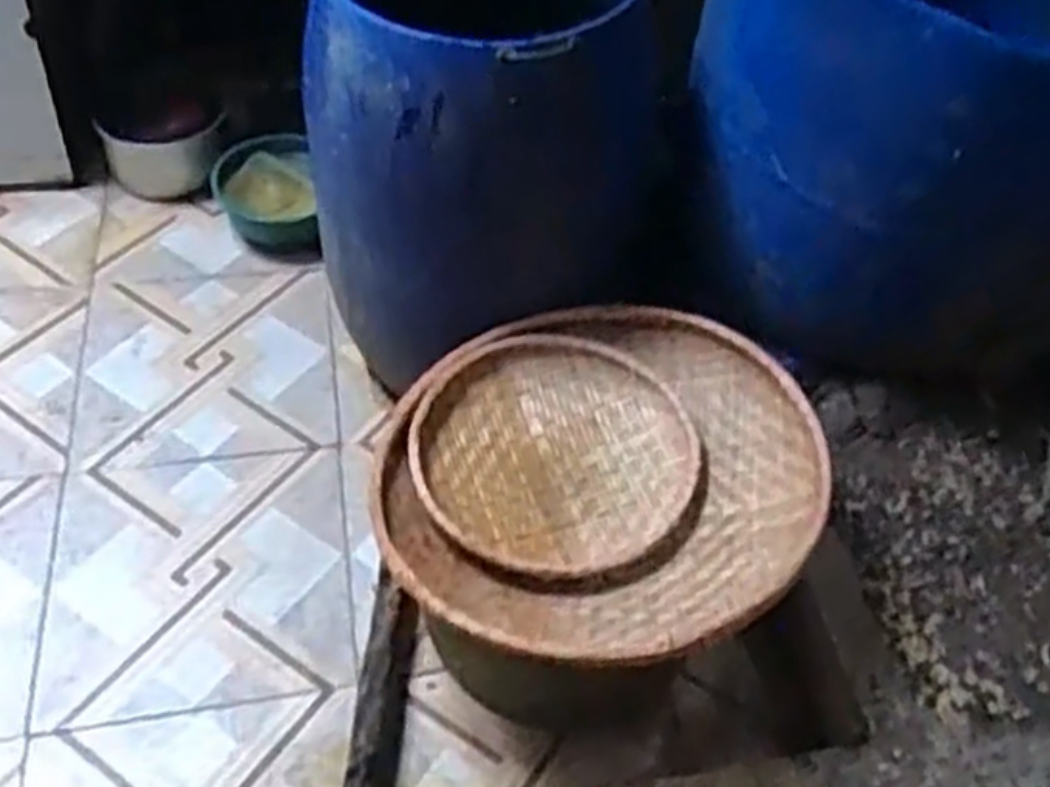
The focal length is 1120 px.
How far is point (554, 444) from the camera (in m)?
1.431
